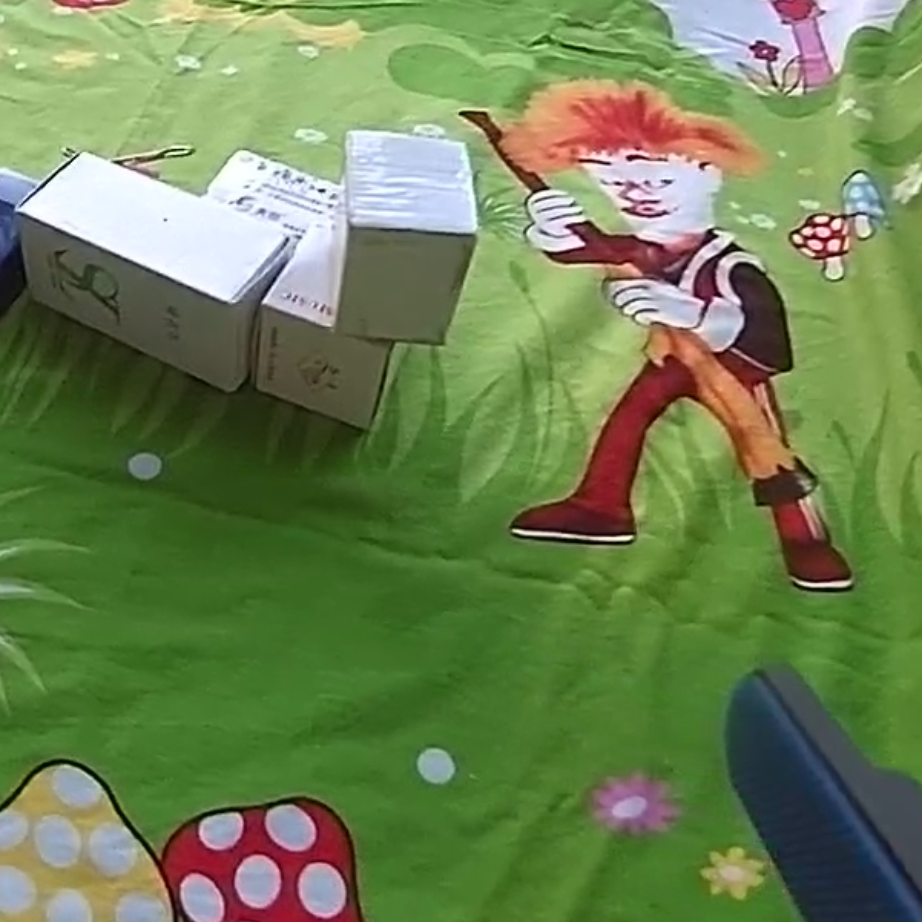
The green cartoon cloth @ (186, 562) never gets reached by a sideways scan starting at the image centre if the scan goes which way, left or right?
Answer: right
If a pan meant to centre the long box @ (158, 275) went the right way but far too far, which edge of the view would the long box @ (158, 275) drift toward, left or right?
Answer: right
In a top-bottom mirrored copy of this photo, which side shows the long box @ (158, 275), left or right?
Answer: left
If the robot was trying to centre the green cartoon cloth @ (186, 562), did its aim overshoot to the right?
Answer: yes
